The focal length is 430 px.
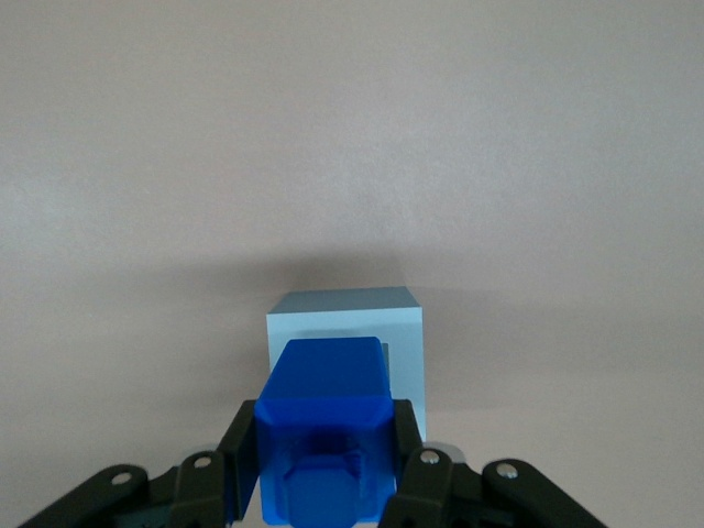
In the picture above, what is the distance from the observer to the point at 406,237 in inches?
12.57

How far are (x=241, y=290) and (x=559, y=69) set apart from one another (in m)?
0.286

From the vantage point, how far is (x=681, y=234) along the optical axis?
0.320 meters

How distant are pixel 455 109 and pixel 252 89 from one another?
0.149 m

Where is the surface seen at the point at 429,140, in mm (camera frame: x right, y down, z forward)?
(53, -92, 311)

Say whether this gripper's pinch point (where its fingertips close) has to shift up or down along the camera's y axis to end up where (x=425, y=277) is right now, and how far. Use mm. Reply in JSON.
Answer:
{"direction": "up", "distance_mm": 43}

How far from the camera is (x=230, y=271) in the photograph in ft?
1.055

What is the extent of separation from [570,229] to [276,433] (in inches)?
10.80

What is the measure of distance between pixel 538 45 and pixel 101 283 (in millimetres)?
370

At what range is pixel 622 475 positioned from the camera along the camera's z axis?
34.1cm

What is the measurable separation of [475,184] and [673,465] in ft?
0.921

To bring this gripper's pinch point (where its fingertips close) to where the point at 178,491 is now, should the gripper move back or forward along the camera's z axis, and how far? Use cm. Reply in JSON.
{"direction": "back", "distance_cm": 6.0}

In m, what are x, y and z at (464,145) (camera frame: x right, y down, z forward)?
(0.079, -0.088, 0.312)

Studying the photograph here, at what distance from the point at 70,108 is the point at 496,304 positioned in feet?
1.144

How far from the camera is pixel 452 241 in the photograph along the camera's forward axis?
320mm

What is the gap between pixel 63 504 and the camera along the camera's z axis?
0.300ft

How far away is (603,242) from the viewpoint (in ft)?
1.050

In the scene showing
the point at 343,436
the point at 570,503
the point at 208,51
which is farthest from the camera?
the point at 208,51

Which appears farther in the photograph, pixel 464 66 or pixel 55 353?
pixel 55 353

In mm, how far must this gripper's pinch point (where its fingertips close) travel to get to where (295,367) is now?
25

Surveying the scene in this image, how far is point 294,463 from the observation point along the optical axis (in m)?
0.135

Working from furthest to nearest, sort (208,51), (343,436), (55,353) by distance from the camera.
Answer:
(55,353) > (208,51) > (343,436)

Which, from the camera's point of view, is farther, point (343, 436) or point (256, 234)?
point (256, 234)

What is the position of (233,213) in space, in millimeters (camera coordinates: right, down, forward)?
(-92, -38, 317)

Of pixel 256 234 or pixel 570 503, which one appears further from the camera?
pixel 256 234

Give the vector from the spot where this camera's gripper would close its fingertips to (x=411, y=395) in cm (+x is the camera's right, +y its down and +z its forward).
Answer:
(4.2, 2.4, 9.6)

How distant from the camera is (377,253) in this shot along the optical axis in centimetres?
32.1
